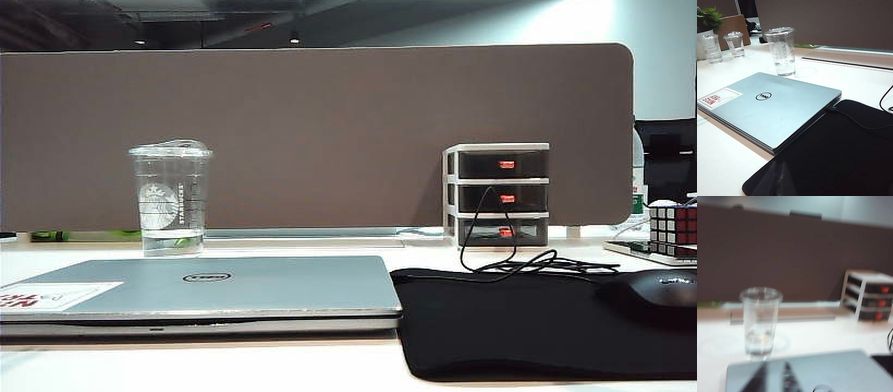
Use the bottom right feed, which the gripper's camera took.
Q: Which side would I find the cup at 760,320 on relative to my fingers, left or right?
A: Left.
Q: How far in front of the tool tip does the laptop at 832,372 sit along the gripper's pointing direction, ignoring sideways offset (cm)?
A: 19.3 cm.
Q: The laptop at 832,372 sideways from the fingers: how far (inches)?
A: 3.3 in to the right.
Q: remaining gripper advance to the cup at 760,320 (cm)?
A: 25.3 cm.
